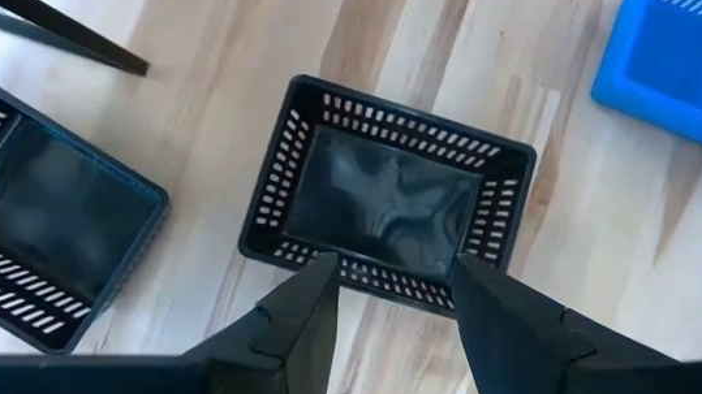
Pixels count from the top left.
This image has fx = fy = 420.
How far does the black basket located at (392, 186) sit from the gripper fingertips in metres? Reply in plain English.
Close to 0.200 metres.
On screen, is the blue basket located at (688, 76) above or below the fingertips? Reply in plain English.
The blue basket located at (688, 76) appears above the fingertips in the image.
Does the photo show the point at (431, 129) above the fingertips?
Yes.
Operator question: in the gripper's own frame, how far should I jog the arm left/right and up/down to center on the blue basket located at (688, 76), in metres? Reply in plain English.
Move 0.237 metres right and 0.037 metres up.
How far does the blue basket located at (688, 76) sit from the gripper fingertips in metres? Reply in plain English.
Close to 0.338 metres.
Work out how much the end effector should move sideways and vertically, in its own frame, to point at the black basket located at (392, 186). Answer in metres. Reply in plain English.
You'd move 0.009 metres right and 0.039 metres down.
